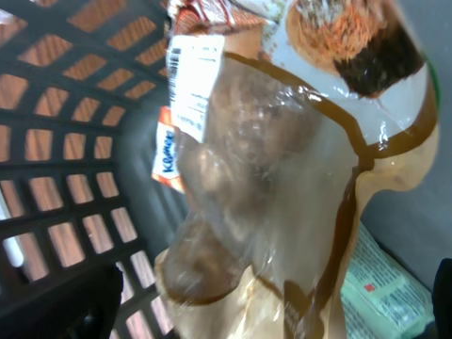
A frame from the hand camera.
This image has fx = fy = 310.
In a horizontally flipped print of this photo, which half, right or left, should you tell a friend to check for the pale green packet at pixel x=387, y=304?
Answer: left
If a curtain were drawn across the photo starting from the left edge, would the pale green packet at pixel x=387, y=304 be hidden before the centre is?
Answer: no
